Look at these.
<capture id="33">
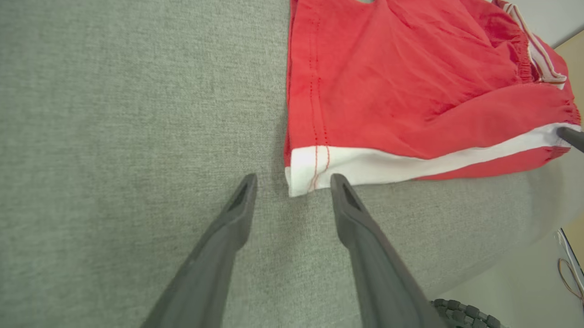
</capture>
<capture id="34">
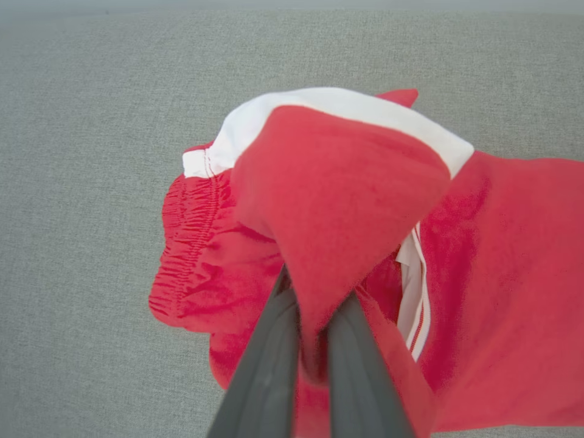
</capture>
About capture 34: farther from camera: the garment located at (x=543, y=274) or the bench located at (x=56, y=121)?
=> the bench
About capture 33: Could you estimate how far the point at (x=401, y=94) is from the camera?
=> approximately 153 mm
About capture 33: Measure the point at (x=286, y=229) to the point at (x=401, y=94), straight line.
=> approximately 120 mm
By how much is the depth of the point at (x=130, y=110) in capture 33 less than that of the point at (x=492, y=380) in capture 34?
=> 73 mm
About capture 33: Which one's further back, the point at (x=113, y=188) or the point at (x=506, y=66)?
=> the point at (x=506, y=66)
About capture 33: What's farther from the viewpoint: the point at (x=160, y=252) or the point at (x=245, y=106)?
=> the point at (x=245, y=106)
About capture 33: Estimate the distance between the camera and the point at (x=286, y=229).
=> approximately 109 mm
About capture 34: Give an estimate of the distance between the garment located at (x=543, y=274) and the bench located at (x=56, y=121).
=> approximately 399 mm
